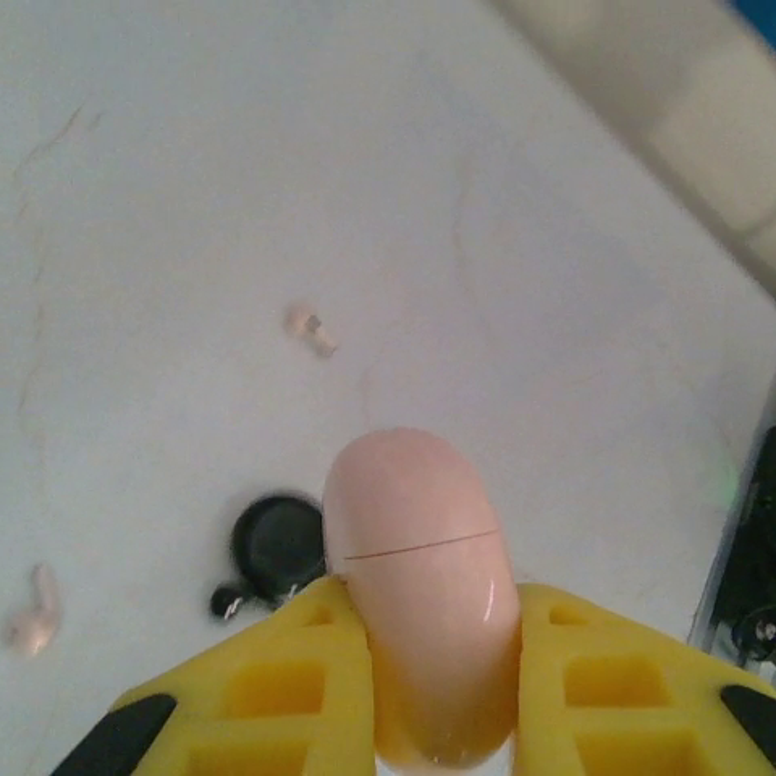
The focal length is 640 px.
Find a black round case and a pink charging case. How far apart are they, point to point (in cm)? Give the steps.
Black round case: at (277, 540), depth ≈ 29.1 cm
Pink charging case: at (417, 615), depth ≈ 7.2 cm
Offset in the image plane ≈ 8.5 cm
Depth offset = 29.1 - 7.2 = 21.9 cm
Straight-line distance = sqrt(offset in the image plane^2 + depth offset^2) = sqrt(8.5^2 + 21.9^2) = 23.5 cm
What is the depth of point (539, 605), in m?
0.08
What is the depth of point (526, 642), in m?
0.07
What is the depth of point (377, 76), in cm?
48.8
